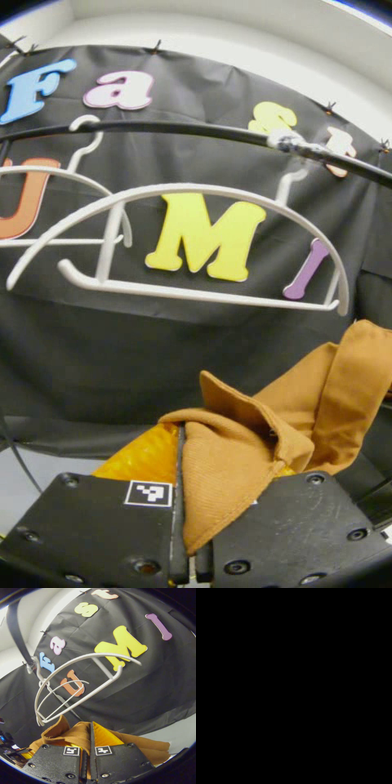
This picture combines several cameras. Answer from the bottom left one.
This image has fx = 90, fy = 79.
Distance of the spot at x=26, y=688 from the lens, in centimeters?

The spot at x=26, y=688 sits about 83.3 centimeters away.

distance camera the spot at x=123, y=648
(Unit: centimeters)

Roughly 61.7 centimeters.

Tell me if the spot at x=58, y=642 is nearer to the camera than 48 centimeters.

no

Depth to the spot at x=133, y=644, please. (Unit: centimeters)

About 57.2 centimeters from the camera.

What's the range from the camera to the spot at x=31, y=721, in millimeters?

Roughly 881 millimeters from the viewpoint.

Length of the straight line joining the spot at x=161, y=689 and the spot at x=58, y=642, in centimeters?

Around 117.9 centimeters.

